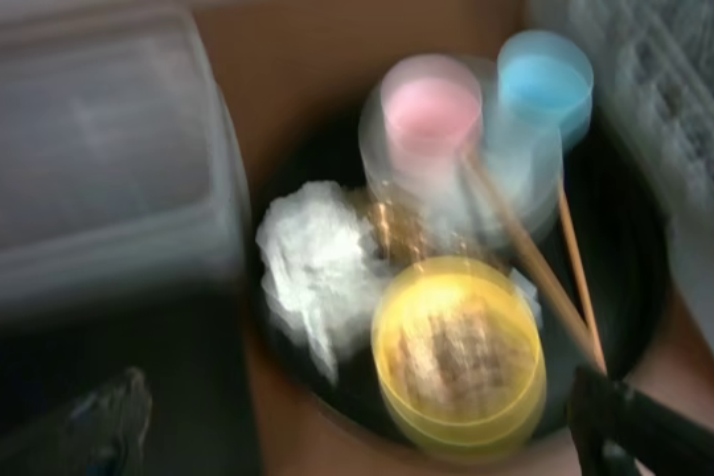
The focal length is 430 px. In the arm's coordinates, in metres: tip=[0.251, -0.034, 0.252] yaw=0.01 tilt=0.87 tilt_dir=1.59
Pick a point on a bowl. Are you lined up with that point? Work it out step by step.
Bowl: pixel (458, 356)
Going straight down, the gripper lands at: (362, 416)
Error right in the picture ≈ 0.076 m
Error up in the picture ≈ 0.044 m
Picture right, in the arm's axes = (cos(yaw), sin(yaw)) = (cos(0.01), sin(0.01)) = (1.000, 0.010)
Picture up, in the arm's axes = (-sin(yaw), cos(yaw)) = (-0.010, 1.000)
Move = error right × picture right + error up × picture up = 0.076 × (1.000, 0.010) + 0.044 × (-0.010, 1.000) = (0.076, 0.045) m
Target = tip + move = (0.251, -0.034) + (0.076, 0.045) = (0.327, 0.011) m
Distance to move = √(0.076² + 0.045²) = 0.088 m
Lined up (within 0.02 m)? 0.088 ≥ 0.02, so no
